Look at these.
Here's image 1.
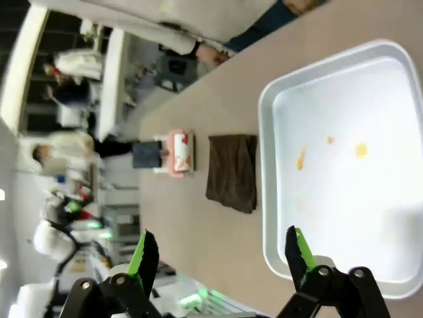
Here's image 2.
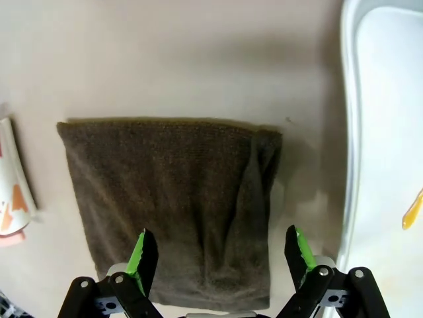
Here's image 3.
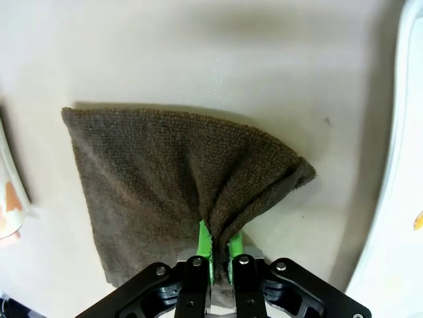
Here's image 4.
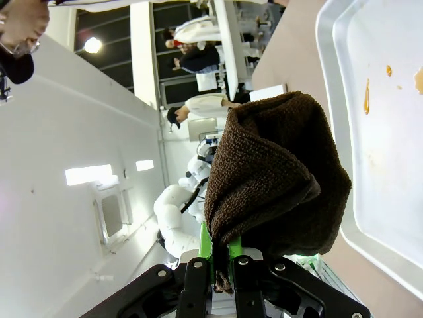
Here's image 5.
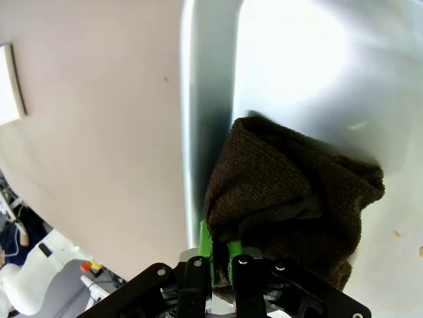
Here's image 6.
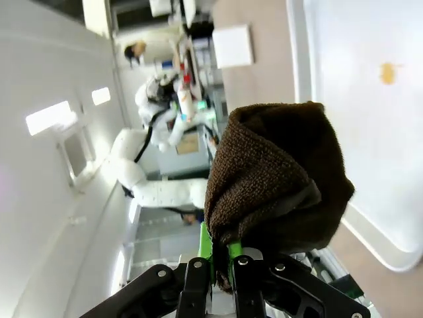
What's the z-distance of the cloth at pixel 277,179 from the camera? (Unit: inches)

4.1 inches.

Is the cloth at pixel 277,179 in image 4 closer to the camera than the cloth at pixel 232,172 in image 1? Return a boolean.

True

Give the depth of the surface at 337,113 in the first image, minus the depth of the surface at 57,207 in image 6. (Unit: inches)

-73.2 inches.

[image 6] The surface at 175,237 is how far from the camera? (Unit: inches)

167.1 inches.

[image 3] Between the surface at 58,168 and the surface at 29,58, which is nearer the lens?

The surface at 29,58.

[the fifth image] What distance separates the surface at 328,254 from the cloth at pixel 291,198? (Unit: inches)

1.5 inches.

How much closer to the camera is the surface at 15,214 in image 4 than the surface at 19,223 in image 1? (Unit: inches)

95.6 inches.

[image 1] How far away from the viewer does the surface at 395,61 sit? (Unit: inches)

9.8 inches.

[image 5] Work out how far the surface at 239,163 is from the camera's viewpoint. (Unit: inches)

4.4 inches.

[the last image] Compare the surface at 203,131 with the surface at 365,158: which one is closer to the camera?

The surface at 365,158.

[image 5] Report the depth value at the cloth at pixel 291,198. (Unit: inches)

4.2 inches.

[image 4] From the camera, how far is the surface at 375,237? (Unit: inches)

10.8 inches.

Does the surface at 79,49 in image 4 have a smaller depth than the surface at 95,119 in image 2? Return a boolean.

False

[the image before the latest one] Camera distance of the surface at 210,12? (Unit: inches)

3.6 inches.

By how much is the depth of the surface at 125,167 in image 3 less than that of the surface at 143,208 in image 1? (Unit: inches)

34.7 inches.

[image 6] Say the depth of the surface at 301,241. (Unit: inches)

4.7 inches.

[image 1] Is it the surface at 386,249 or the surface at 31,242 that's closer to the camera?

The surface at 386,249.

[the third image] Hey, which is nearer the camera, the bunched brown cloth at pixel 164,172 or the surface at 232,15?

The surface at 232,15.

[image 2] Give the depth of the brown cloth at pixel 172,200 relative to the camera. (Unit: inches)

6.1 inches.

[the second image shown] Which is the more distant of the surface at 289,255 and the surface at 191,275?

The surface at 191,275.

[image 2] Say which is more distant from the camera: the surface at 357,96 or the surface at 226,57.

The surface at 226,57.

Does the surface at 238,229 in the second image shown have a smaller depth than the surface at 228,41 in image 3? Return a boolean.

False

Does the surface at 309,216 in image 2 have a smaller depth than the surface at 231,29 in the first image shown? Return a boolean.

True

